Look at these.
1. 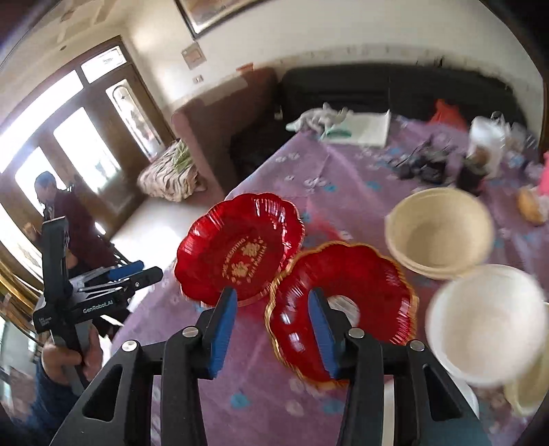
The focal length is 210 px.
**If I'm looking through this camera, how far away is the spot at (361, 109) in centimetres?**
112.1 cm.

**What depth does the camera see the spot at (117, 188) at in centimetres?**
234.6 cm.

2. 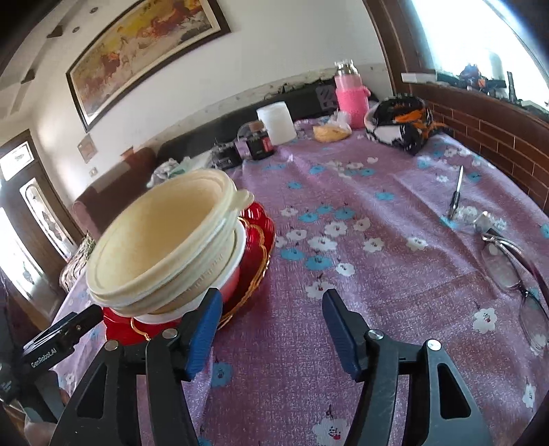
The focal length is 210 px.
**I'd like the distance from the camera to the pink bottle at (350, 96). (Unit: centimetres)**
40.3 cm.

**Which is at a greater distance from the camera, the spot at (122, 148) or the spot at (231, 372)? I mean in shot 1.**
The spot at (122, 148).

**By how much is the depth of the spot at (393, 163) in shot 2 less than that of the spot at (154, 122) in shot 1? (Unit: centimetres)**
222.7 cm.

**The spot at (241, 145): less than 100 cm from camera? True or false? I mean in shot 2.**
True.

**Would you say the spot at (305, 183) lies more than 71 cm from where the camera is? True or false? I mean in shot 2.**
False.

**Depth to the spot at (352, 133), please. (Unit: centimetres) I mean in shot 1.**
46.6 cm.

